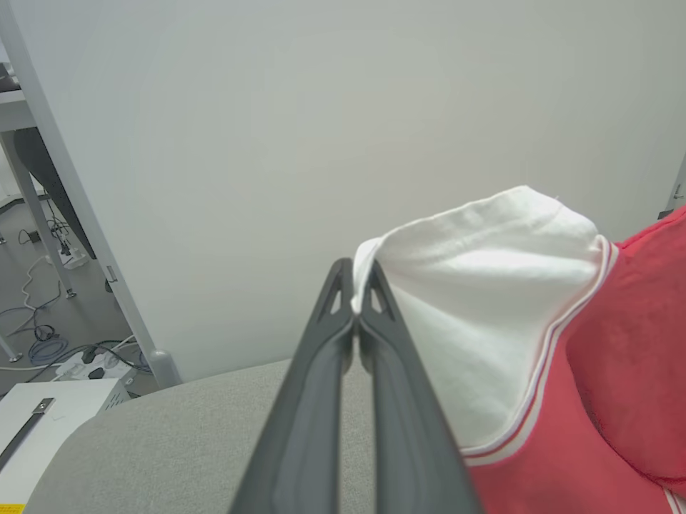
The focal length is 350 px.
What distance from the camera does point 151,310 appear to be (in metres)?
0.678

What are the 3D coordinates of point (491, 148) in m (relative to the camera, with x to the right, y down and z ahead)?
(0.270, -0.197, 0.623)

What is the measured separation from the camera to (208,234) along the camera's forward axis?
61.5 cm

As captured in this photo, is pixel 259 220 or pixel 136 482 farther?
pixel 259 220

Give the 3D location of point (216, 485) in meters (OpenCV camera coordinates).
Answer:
(-0.132, 0.239, 0.364)

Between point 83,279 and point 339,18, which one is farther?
point 83,279

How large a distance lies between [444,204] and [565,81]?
0.958 feet

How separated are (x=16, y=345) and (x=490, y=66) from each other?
1.638 metres

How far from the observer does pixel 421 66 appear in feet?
1.754

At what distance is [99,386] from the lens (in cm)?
78.0

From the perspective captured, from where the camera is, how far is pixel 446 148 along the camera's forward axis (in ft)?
1.996

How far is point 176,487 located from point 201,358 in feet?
1.337

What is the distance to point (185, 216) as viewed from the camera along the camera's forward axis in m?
0.592

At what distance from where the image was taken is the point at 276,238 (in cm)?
63.9

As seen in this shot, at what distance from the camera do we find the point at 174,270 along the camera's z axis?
64.2 centimetres

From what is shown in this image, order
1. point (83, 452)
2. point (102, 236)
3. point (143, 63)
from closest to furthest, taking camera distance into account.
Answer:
point (83, 452) < point (143, 63) < point (102, 236)

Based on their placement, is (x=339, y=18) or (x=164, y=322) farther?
(x=164, y=322)

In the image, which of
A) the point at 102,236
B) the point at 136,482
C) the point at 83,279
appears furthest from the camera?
the point at 83,279

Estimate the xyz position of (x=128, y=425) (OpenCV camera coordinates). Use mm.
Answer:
(-281, 221, 454)

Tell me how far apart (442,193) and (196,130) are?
43.8 centimetres

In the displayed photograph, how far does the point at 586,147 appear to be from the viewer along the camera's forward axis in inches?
25.77

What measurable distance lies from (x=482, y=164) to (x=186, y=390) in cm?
61.9

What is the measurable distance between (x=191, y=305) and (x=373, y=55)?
0.555 m
